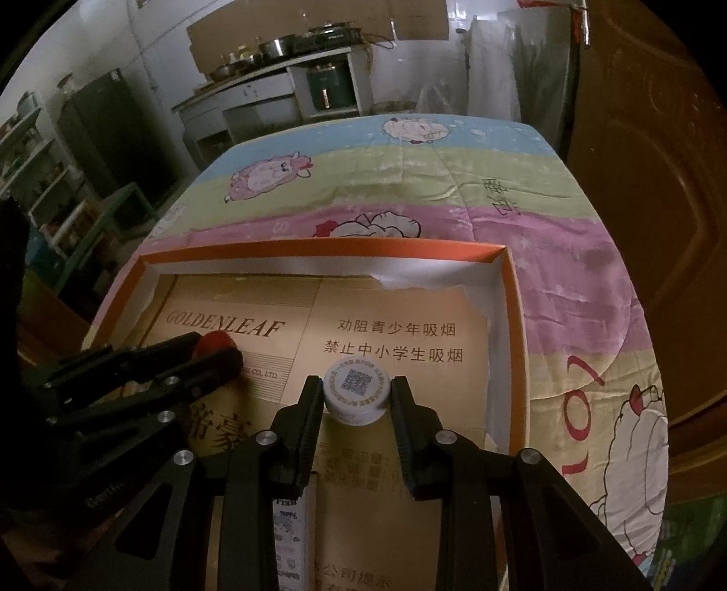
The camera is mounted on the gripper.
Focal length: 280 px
Question: From this vantage point, how far off is the QR code located at (358, 390)?
Answer: 11.4 centimetres

Question: i need the depth for the red cap located at (214, 340)
Answer: 14.9 centimetres

Question: Of the two, the long white printed packet located at (289, 537) and pixel (551, 491), which is closest to the camera?
Answer: Pixel (551, 491)

Question: which one is more distant pixel (123, 227) or pixel (217, 168)
Answer: Pixel (123, 227)

Question: If you measured from the camera, how much farther would pixel (576, 241) be than pixel (330, 453)?
Answer: 4.8 centimetres

